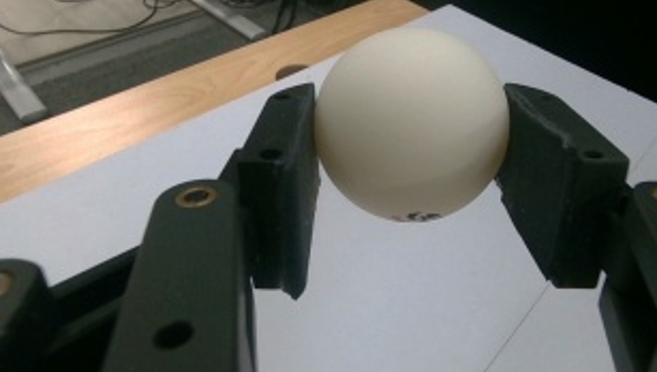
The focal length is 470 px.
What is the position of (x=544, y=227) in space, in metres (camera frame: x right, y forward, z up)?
(0.041, 0.085, -0.008)

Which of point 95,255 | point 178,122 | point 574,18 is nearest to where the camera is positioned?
point 95,255

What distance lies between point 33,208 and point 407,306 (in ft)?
0.856

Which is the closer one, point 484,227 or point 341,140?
point 341,140

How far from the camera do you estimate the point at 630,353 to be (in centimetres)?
6.5

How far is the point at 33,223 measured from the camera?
329 mm

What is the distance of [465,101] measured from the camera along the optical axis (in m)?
0.094

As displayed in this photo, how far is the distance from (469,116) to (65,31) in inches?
82.95

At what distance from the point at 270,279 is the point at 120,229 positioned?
0.891 ft

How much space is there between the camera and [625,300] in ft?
0.232

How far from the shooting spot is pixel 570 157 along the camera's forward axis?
0.075 meters

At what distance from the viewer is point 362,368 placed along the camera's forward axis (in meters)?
0.263

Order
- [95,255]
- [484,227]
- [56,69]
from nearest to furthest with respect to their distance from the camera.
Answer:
[95,255]
[484,227]
[56,69]

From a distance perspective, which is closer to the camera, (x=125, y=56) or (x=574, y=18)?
(x=574, y=18)

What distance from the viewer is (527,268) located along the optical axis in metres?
0.313

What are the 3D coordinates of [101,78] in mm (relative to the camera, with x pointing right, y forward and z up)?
(-764, 1643, 370)

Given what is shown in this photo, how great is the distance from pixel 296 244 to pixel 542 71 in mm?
504

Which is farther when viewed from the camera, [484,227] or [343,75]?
[484,227]

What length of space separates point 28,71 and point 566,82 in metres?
1.733

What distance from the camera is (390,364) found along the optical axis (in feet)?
0.869

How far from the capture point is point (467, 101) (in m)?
0.094

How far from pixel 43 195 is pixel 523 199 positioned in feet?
1.140

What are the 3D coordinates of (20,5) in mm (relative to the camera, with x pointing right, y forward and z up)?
(-1227, 1954, 729)
